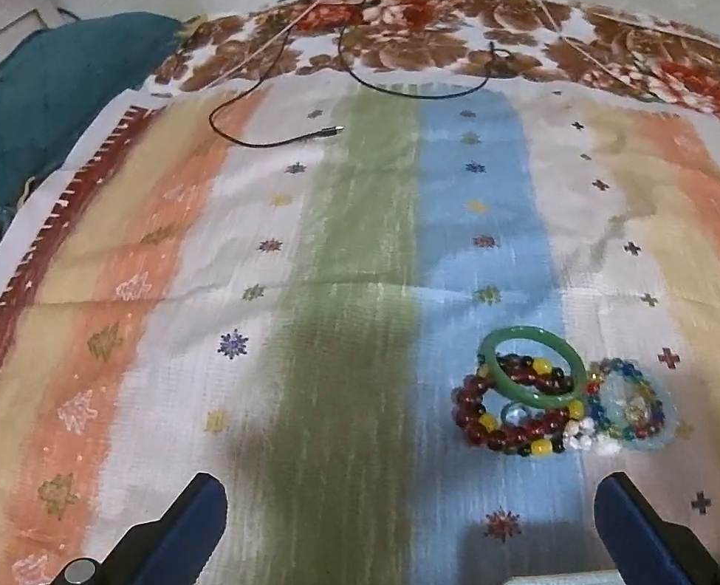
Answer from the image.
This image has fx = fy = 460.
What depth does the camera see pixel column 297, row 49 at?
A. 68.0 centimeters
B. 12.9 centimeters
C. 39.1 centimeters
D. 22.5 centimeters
A. 68.0 centimeters

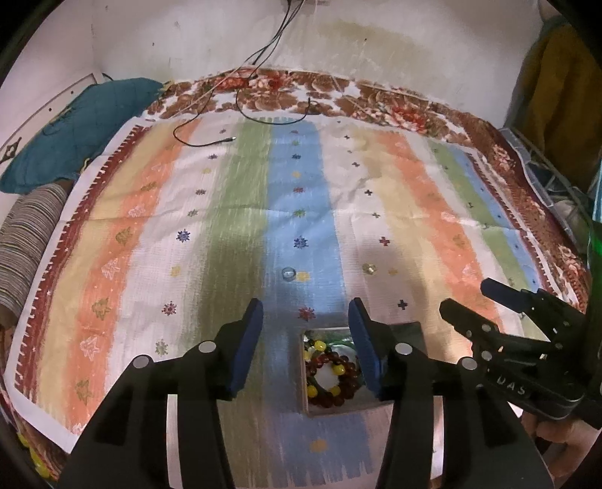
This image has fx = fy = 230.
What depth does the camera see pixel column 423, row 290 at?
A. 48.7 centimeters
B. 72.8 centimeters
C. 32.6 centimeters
C. 32.6 centimeters

